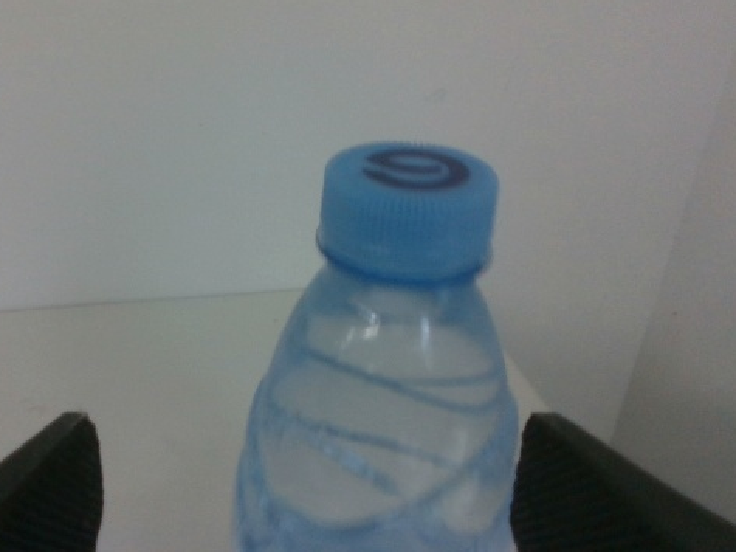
The span of the blue cap from edge to edge is 0.100 m.
Looking through the camera, the bottle is about 0.377 m away.
A string stretched from the blue cap located at [409, 193] to the bottle located at [395, 334] would measure 0.078 m.
The range from the camera to the blue cap is 0.385 m.
